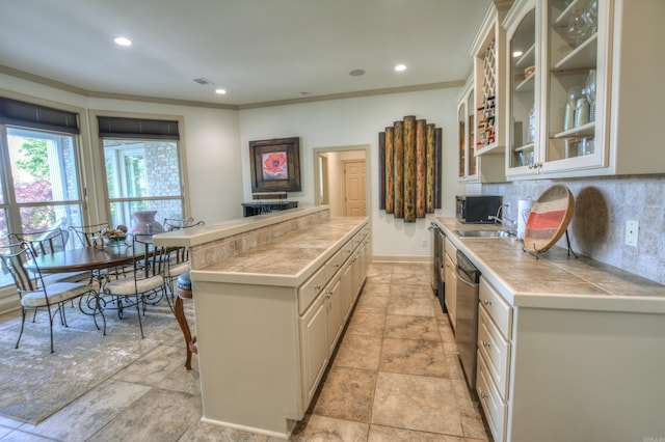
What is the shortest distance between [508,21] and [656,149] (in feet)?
4.65

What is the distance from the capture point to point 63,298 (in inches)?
106

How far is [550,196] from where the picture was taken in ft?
6.10

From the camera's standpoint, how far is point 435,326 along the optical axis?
2.85 m

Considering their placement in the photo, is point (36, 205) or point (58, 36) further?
point (36, 205)

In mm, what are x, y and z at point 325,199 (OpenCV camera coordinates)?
(-127, -401, 5660)

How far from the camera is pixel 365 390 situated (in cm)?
199

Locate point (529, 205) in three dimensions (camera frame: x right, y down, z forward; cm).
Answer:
(144, -11, 221)

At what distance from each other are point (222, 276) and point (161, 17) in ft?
8.69

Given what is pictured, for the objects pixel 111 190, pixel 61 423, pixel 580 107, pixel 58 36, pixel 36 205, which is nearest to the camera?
pixel 580 107

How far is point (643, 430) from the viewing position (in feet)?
3.86

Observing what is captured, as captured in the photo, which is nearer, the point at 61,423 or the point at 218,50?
the point at 61,423

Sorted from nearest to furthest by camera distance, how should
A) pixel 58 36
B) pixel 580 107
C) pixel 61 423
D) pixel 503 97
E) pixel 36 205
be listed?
pixel 580 107, pixel 61 423, pixel 503 97, pixel 58 36, pixel 36 205

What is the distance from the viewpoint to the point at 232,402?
5.61ft

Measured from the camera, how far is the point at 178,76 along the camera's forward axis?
417cm

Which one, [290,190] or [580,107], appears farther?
[290,190]

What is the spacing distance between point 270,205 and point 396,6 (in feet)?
12.2

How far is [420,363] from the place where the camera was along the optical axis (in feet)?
7.43

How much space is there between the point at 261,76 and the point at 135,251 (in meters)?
2.84

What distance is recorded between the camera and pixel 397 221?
5125 mm

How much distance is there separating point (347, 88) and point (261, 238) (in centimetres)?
348

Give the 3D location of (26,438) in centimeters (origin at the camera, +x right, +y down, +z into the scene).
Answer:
(-171, 121, 168)

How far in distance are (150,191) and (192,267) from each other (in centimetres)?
436
